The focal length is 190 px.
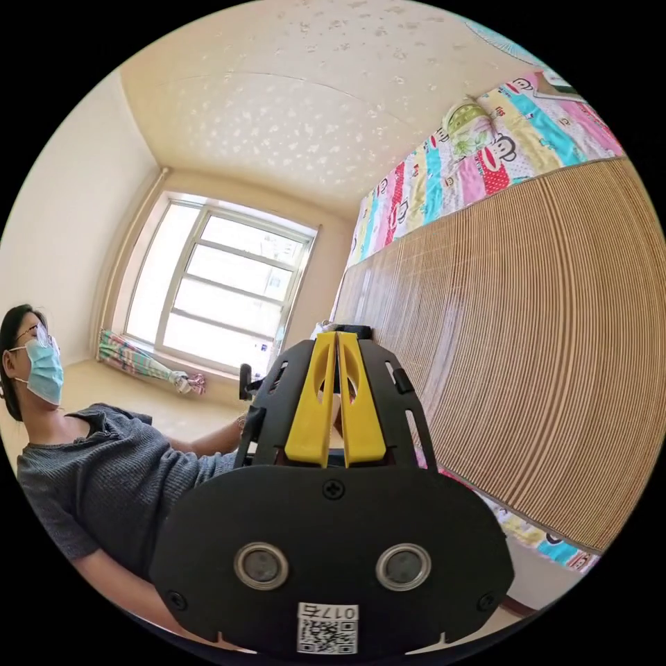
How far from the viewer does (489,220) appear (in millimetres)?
456

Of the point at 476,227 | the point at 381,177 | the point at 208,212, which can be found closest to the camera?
the point at 476,227

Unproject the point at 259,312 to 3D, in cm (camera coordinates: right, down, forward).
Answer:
(-86.2, -31.9, 215.8)

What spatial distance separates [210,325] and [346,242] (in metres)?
1.863

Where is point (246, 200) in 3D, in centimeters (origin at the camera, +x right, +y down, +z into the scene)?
(-100.4, -161.7, 178.3)

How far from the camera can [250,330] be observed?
6.986ft

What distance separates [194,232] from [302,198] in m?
1.394

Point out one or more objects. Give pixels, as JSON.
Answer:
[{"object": "person", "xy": [104, 472]}]

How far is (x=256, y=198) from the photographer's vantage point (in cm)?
181.2

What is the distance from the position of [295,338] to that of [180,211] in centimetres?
230.7

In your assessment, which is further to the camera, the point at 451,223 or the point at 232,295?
the point at 232,295

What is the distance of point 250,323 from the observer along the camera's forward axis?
83.81 inches

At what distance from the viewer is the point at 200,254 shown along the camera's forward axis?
1.908 meters

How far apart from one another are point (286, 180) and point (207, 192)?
98.5 centimetres

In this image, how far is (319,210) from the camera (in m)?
2.030

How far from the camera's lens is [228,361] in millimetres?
2069

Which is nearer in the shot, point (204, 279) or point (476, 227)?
point (476, 227)

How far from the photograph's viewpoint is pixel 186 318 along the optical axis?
1.905 meters
